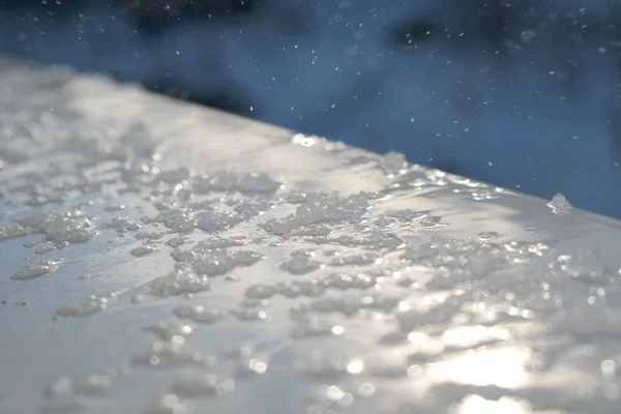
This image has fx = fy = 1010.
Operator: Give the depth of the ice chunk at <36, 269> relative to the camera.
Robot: 0.28 meters.
